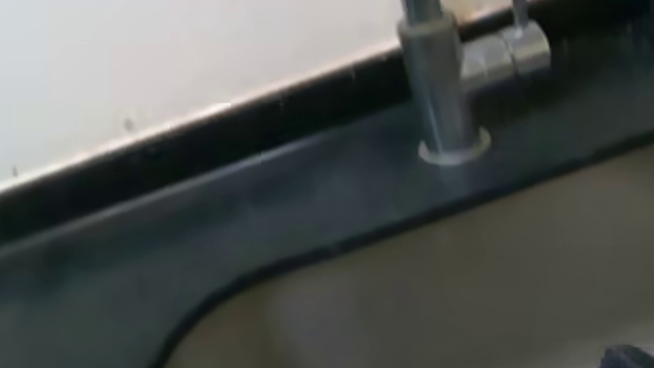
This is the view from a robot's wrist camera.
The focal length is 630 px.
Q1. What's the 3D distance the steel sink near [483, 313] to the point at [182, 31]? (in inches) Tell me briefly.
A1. Looks like 11.5 inches.

